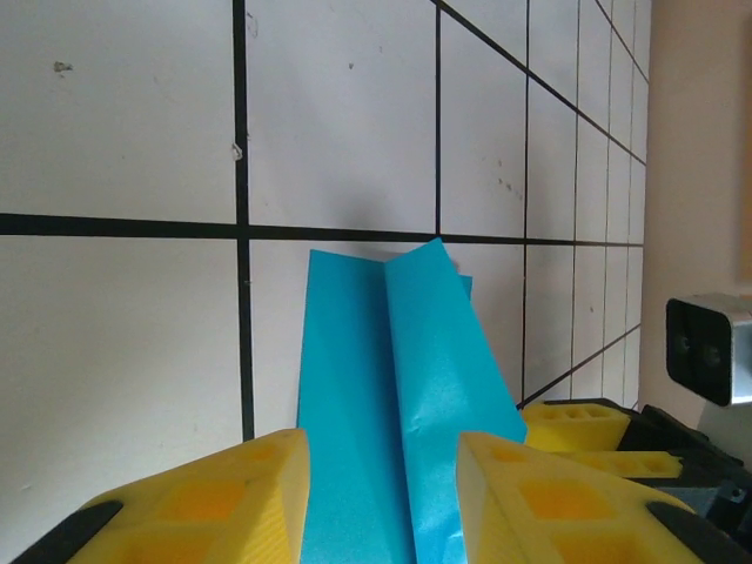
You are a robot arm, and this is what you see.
**Question:** Project the fingertip-to-teal paper at x=452, y=393 vector onto the approach axis: how long is it, in m? Number only.
**Answer:** 0.062

**Question:** What's the horizontal offset of the teal paper at x=452, y=393 from the tool tip in this view, in m? Number only. Count right as positive.
**Answer:** 0.026

